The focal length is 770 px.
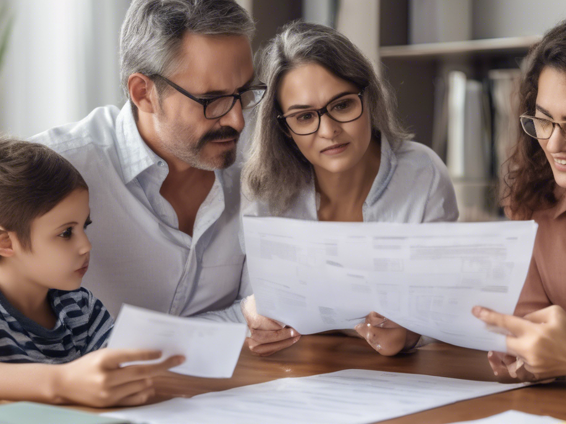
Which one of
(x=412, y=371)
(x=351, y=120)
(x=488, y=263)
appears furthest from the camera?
(x=351, y=120)

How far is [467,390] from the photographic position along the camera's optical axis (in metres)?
1.05

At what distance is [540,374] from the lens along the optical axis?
3.45 ft

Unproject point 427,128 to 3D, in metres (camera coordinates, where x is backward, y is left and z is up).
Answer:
(-2.94, -0.55, 0.32)

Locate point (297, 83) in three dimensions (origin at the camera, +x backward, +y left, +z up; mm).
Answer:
(-1604, -30, 266)

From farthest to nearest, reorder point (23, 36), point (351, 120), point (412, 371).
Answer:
point (23, 36) → point (351, 120) → point (412, 371)

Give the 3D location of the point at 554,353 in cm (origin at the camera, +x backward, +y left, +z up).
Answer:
(-102, -36, -19)

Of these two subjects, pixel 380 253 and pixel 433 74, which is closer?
pixel 380 253

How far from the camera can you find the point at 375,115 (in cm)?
176

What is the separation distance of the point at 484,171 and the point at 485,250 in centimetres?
187

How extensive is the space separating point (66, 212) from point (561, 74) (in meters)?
0.89

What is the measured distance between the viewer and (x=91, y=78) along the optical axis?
2.92 metres

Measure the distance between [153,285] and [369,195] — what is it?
52cm

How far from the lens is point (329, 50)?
1608 mm

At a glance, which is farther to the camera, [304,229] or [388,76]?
[388,76]

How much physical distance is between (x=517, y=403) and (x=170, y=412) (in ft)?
1.44

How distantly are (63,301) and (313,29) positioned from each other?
76 centimetres

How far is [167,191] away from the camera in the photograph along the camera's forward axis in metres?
1.80

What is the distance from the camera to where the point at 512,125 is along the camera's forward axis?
266 centimetres

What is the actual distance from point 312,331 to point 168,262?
548mm

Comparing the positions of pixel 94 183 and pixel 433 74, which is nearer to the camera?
pixel 94 183

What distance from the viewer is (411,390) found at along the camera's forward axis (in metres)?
1.06

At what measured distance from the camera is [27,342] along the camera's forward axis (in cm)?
130
